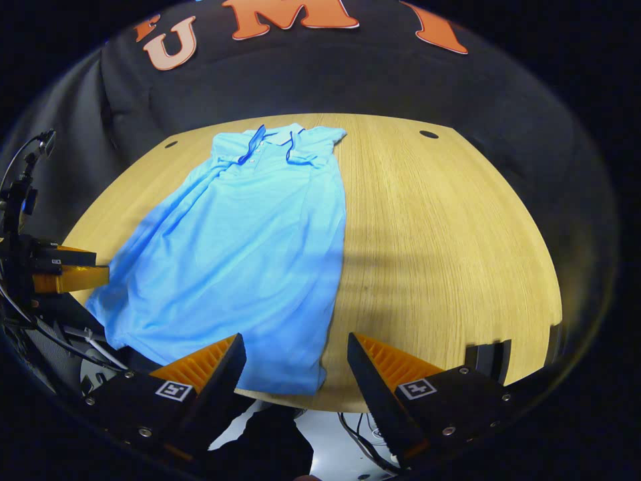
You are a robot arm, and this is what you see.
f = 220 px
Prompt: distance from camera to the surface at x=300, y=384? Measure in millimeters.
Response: 134 millimetres

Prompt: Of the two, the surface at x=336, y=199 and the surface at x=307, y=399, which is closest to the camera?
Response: The surface at x=307, y=399

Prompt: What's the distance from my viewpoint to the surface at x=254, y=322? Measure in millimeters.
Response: 169 millimetres

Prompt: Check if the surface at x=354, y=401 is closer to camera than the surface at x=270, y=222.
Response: Yes

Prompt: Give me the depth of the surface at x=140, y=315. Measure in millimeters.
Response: 162 millimetres

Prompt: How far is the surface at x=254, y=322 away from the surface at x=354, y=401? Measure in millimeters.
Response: 119 millimetres

